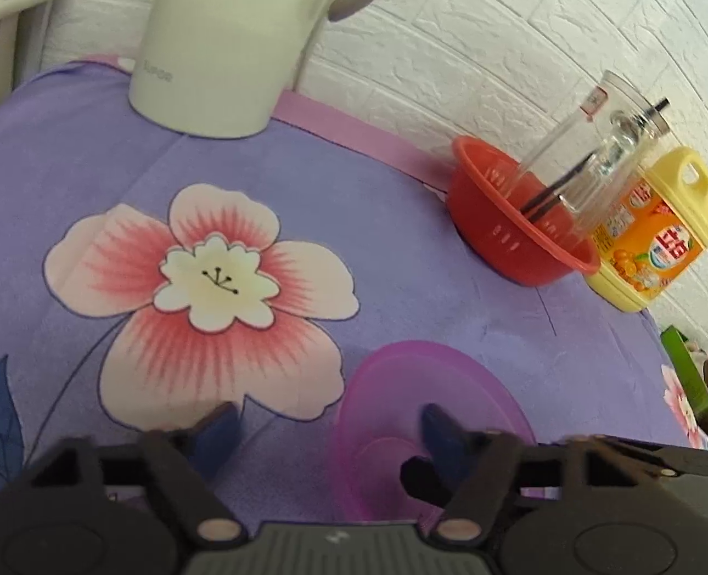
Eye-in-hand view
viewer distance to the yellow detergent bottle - 40.5 centimeters
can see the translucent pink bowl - true
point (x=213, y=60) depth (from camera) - 24.1 centimeters
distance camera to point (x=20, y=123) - 19.7 centimeters
